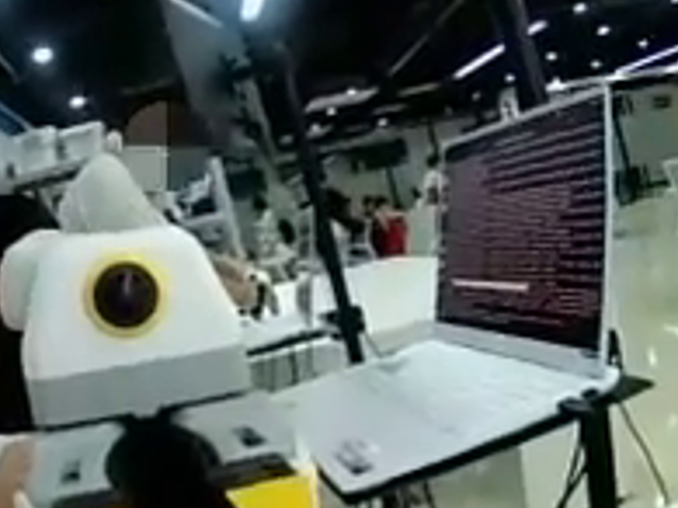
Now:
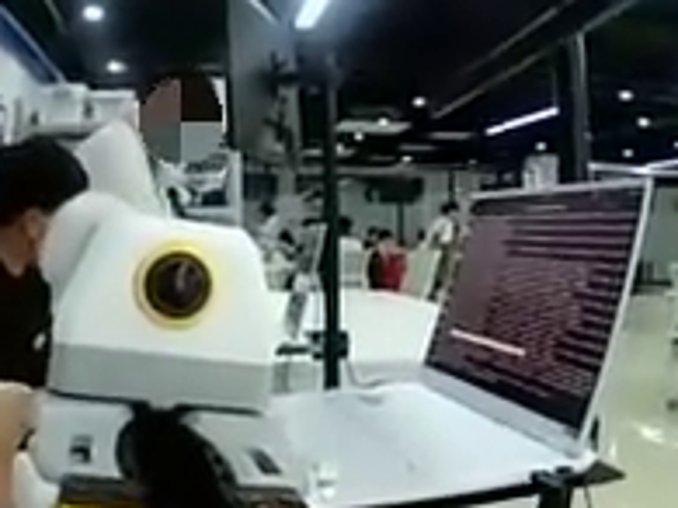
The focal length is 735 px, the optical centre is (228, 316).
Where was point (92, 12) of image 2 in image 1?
[41, 54]
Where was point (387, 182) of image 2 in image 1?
[370, 150]
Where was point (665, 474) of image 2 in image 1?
out of view
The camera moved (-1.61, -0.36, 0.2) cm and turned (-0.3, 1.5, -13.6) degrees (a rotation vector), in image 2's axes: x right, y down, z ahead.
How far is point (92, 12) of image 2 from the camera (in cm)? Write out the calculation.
In image 1: (41, 54)
Lens distortion: too large to triangulate
Depth by eye: about 435.9 cm
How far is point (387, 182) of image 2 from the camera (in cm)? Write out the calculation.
In image 1: (370, 150)
Lens distortion: small
Corrected for the turn = (370, 150) rotated by (0.3, -1.5, 13.6) degrees = (386, 183)
Parallax in x = 386 - 387 = -1 px, too small to triangulate
Depth by eye: about 496.6 cm
